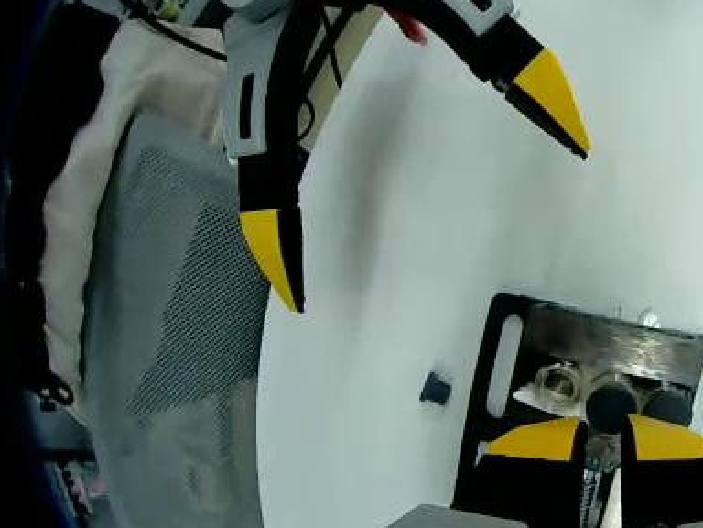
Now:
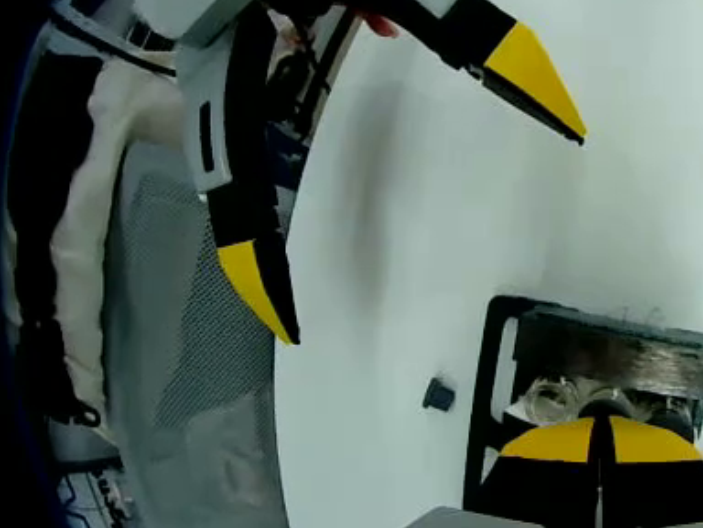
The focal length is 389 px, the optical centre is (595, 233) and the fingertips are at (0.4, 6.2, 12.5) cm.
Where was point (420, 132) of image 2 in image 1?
[430, 126]
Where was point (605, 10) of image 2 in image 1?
[611, 37]
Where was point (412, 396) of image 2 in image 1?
[408, 390]
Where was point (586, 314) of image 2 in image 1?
[585, 311]
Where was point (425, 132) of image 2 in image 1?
[436, 126]
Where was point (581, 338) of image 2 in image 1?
[587, 326]
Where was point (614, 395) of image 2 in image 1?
[615, 380]
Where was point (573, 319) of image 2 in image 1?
[578, 312]
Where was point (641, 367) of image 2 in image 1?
[642, 354]
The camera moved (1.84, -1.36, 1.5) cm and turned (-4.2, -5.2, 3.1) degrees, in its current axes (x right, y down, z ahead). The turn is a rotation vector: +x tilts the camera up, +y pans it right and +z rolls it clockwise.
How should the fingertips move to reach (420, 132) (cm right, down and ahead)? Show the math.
In image 1: (430, 126)
Lens distortion: noticeable, but triangulation still works here
Without the rotation = (430, 126) rotated by (4.2, 5.2, -3.1) degrees = (461, 107)
Shift in x = 461 - 420 = 41 px
Pixels from centre = 461 - 595 = -134 px
Depth = (focal length × move right - pixels from centre × move ahead) / shift = (389 × 1.84 - (-134) × 1.5) / 41 = (715.76 - (-201)) / 41 = 916.76 / 41 = 22.4 cm
Right of the camera ≈ -11.2 cm
Down from the camera ≈ -6.4 cm
From the fingertips = (right, down, depth) - fingertips = (-11.2, -6.4, 22.4) - (0.4, 6.2, 12.5) = (-11.6, -12.6, 9.9) cm
If I closed now, would that point be between the fingertips? no
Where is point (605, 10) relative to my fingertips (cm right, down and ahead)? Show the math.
In image 1: (611, 37)
Lens distortion: noticeable, but triangulation still works here
Without the rotation = (611, 37) rotated by (4.2, 5.2, -3.1) degrees = (636, -3)
Shift in x = 636 - 605 = 31 px
Pixels from centre = 636 - 595 = 41 px
Depth = (focal length × move right - pixels from centre × move ahead) / shift = (389 × 1.84 - 41 × 1.5) / 31 = (715.76 - 61.5) / 31 = 654.26 / 31 = 21.1 cm
Right of the camera ≈ 0.6 cm
Down from the camera ≈ -13.8 cm
From the fingertips = (right, down, depth) - fingertips = (0.6, -13.8, 21.1) - (0.4, 6.2, 12.5) = (0.2, -20.0, 8.6) cm
If I closed now, would that point be between the fingertips? no
